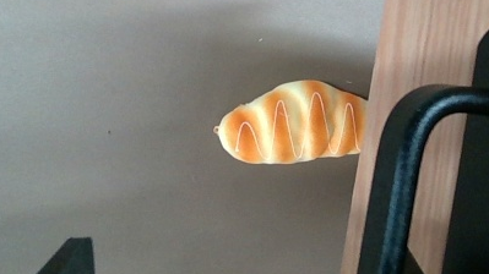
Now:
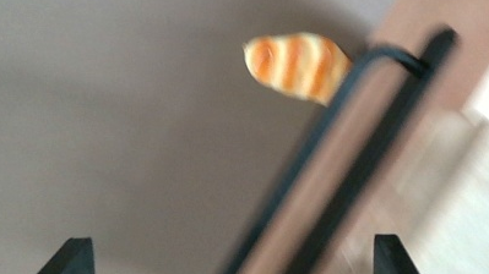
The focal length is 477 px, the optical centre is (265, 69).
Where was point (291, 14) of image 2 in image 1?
[255, 66]
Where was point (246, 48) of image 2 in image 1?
[219, 130]
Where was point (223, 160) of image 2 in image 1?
[244, 273]
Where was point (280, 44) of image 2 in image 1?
[256, 110]
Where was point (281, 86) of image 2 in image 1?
[277, 159]
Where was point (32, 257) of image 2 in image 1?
out of view
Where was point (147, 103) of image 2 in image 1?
[123, 243]
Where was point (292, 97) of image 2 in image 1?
[295, 163]
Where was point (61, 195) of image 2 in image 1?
out of view
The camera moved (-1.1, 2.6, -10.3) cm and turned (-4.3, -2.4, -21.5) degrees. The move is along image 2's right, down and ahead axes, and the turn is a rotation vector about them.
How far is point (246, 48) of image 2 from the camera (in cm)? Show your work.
Match in image 1: (219, 130)
Lens distortion: small
Without the rotation = (219, 130) rotated by (4.3, 2.4, 21.5) degrees = (226, 77)
Shift in y = 77 - 48 = 29 px
Pixels from centre = 77 - 69 = 8 px
Depth = (focal length * move down - pixels from centre * move ahead) / shift = (477 * 2.6 - 8 * (-10.3)) / 29 = (1240.2 - (-82.4)) / 29 = 1322.6 / 29 = 45.6 cm
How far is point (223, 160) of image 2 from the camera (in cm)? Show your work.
Match in image 1: (244, 273)
Lens distortion: small
Without the rotation = (244, 273) rotated by (4.3, 2.4, 21.5) degrees = (199, 215)
Shift in y = 215 - 160 = 55 px
Pixels from centre = 215 - 69 = 146 px
Depth = (focal length * move down - pixels from centre * move ahead) / shift = (477 * 2.6 - 146 * (-10.3)) / 55 = (1240.2 - (-1503.8)) / 55 = 2744 / 55 = 49.9 cm
